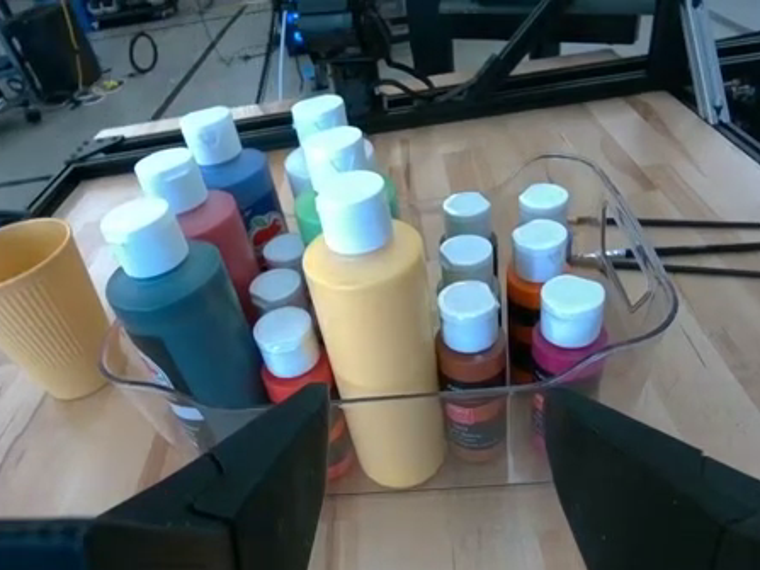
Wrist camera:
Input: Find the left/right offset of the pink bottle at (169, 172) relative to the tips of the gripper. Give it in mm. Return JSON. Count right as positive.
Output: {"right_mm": -110}
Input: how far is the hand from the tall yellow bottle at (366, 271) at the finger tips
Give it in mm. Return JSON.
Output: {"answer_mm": 104}
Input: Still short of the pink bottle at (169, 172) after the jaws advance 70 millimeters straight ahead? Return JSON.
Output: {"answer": true}
